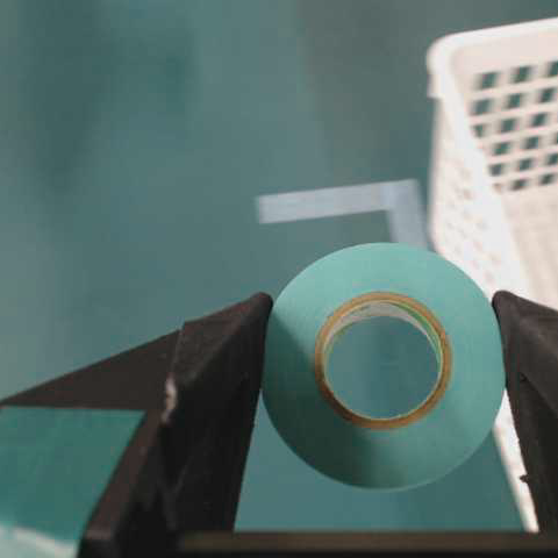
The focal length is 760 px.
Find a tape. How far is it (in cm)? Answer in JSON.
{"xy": [356, 284], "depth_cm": 16.6}
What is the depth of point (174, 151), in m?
0.423
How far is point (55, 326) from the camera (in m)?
0.371
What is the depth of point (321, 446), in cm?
15.5
